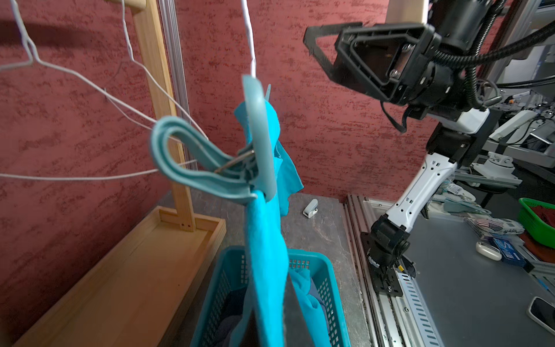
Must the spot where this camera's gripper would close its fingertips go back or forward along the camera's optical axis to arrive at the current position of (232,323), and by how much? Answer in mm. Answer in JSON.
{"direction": "forward", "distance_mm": 247}

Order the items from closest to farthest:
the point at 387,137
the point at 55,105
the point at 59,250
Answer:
the point at 55,105
the point at 59,250
the point at 387,137

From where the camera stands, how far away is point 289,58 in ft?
2.180

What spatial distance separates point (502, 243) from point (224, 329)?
91.8 centimetres

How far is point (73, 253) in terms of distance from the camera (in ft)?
1.530

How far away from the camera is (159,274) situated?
0.503 m

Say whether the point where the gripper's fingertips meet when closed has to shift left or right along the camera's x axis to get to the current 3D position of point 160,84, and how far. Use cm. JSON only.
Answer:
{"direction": "left", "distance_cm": 24.7}

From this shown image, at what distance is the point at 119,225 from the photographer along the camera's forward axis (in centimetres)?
58.1

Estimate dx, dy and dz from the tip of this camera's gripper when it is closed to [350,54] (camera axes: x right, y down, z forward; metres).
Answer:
(0.070, -0.153, 0.086)

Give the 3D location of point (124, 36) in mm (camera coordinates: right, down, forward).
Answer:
(-401, -339, 516)

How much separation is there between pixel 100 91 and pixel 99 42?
10.5 centimetres

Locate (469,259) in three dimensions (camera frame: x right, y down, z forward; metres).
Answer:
(0.623, 0.263, 0.624)

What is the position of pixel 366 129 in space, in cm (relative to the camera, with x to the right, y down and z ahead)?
(34.2, -15.0, 73.2)

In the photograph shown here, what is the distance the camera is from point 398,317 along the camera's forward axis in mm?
469

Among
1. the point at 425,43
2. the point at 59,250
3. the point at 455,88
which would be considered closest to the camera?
the point at 425,43

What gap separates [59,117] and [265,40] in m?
0.571

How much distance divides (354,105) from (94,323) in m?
0.891

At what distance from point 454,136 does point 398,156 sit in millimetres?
341

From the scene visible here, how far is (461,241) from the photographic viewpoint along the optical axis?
68.8 cm

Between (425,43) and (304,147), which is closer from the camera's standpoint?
(425,43)

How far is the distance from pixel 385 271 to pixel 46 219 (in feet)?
2.672

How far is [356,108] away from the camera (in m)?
0.704

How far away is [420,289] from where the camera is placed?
533 mm

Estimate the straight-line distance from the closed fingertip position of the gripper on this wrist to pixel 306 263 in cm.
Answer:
41.9

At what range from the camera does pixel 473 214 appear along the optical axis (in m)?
0.806

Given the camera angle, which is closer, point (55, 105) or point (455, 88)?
point (455, 88)

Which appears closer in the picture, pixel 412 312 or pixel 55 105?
pixel 55 105
